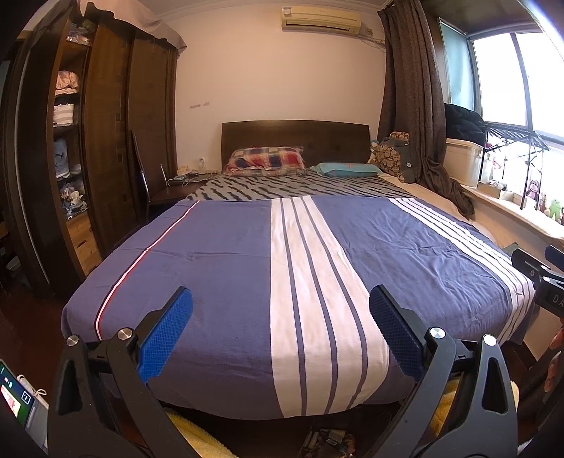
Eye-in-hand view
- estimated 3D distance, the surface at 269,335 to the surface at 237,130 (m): 1.96
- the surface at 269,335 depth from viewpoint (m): 0.33
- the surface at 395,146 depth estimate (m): 1.62
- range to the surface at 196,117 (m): 1.89
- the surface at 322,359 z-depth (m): 0.30
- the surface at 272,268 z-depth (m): 0.51
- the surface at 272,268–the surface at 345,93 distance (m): 2.05
